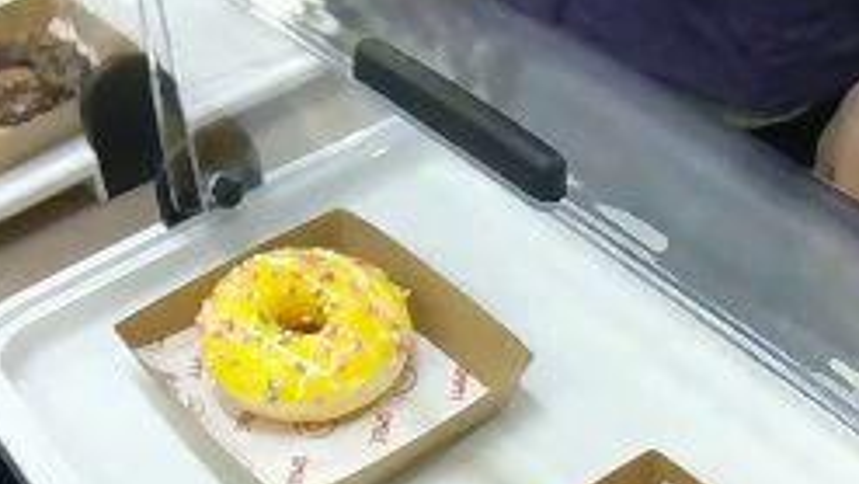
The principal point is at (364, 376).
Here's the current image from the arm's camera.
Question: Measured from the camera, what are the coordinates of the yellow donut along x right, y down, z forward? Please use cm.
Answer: (-2.5, -1.9, 53.4)

